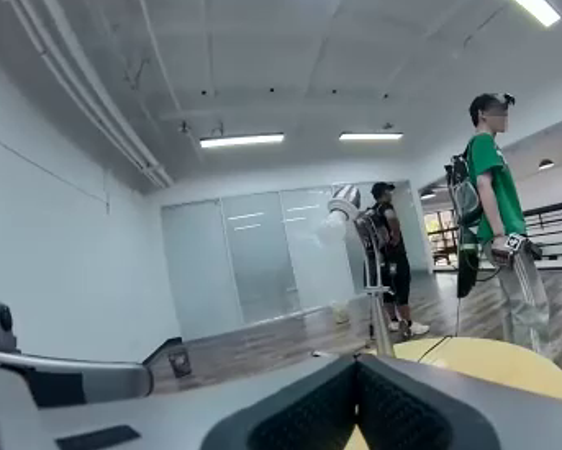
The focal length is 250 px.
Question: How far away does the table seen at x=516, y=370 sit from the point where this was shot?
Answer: Approx. 31.1 centimetres.

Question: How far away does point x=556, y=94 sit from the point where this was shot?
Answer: Approx. 173.5 centimetres.

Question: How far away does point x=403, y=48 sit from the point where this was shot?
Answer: Approx. 288.6 centimetres.

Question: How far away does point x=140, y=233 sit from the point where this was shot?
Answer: Approx. 412.6 centimetres.

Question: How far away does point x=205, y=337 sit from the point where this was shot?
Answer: Approx. 427.3 centimetres.

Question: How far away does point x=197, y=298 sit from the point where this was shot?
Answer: Approx. 445.8 centimetres.

